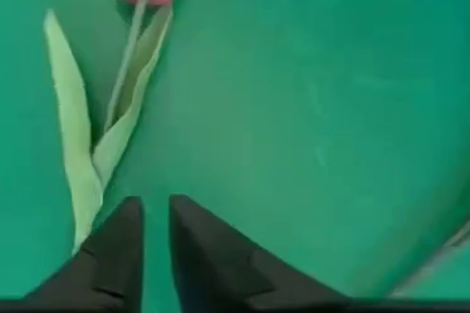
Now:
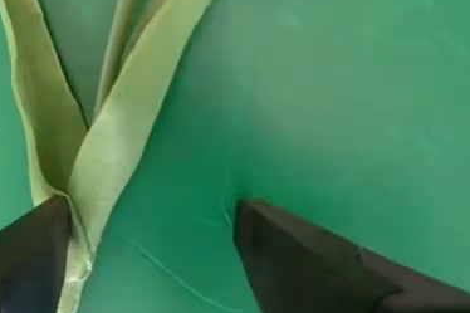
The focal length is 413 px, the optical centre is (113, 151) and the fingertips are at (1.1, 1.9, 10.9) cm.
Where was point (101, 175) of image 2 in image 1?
[103, 166]
